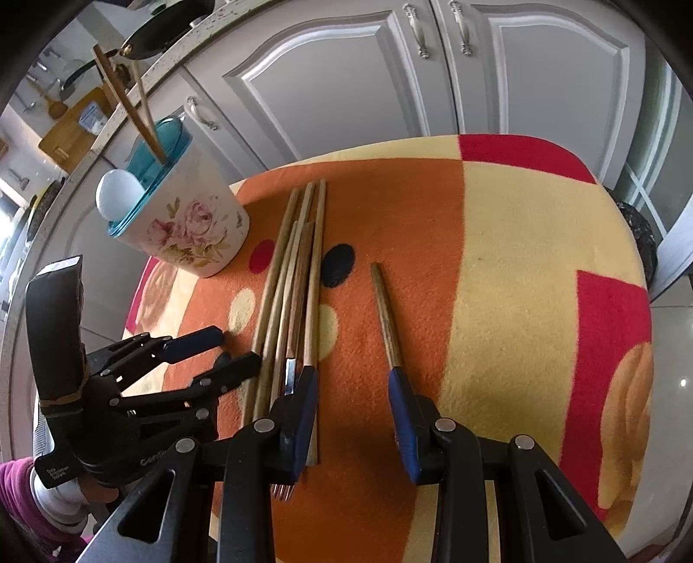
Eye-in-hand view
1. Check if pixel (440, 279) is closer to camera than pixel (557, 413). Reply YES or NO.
NO.
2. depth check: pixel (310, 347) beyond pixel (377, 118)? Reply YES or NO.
NO.
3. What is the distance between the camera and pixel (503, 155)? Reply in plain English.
Around 18.1 cm.
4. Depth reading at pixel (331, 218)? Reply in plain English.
Close to 21.8 cm.
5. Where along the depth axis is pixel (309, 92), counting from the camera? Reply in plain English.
It's roughly 37.2 cm from the lens.
